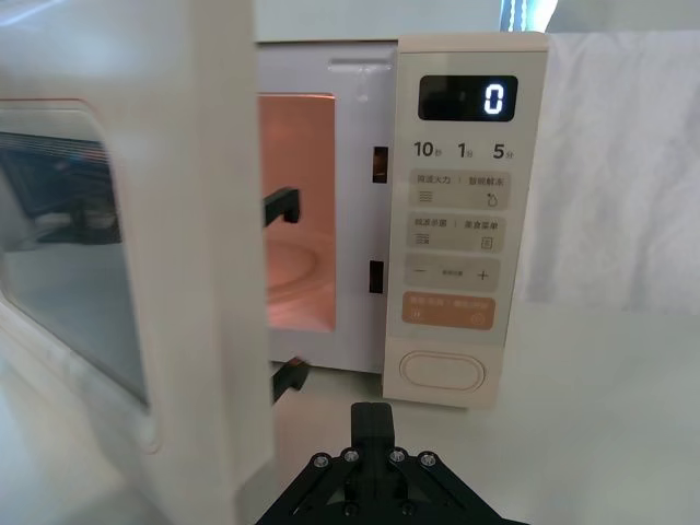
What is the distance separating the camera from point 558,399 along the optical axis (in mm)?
334

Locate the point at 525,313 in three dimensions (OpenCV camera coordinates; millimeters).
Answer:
(195, 53, 474)

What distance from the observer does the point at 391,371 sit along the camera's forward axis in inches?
11.90

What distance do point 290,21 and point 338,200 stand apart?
20.92 inches

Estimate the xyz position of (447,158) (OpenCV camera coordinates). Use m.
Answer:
(0.057, -0.061, 0.247)

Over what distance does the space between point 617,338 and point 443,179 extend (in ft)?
0.989

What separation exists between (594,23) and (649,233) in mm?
362

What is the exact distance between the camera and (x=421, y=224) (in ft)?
0.864

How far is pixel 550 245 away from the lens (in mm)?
552

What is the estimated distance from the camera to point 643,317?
1.539ft

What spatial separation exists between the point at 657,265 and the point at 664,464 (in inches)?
13.43

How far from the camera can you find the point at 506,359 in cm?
38.8

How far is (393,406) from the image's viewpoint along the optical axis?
1.057ft

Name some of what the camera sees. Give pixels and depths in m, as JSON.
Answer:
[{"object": "control panel", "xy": [442, 371], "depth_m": 0.295}, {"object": "orange button", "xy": [446, 312], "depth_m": 0.279}]

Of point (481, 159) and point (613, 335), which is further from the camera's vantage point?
point (613, 335)

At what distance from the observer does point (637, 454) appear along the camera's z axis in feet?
0.928

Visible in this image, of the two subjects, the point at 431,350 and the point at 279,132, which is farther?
the point at 431,350

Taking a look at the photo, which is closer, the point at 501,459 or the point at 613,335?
the point at 501,459
